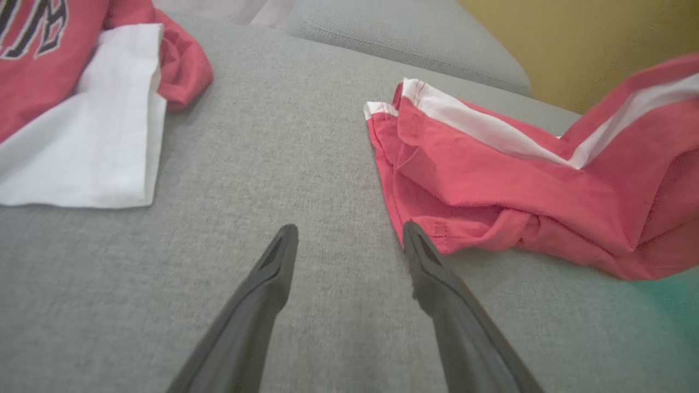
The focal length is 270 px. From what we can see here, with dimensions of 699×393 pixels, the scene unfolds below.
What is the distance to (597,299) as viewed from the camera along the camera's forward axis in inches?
6.41

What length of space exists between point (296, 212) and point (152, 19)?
0.567ft

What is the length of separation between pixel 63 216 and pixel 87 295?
0.044m

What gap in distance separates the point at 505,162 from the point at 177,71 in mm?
238

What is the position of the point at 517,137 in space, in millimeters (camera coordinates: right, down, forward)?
(125, -53, 196)

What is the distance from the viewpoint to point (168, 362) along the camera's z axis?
10.2 centimetres

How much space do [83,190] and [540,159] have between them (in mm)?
287

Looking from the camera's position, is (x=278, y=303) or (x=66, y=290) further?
(x=66, y=290)

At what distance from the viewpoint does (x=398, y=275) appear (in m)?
0.142

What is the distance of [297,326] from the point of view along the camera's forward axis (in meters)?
0.119

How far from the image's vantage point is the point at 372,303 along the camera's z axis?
0.431 ft

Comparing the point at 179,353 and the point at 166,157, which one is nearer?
the point at 179,353

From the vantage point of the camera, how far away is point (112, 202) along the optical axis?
0.413ft

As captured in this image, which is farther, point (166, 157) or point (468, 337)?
point (166, 157)

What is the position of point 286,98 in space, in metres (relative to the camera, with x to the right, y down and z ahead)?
(-0.051, -0.088, 0.214)

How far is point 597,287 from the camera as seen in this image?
168mm

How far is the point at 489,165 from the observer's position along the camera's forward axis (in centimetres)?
17.4
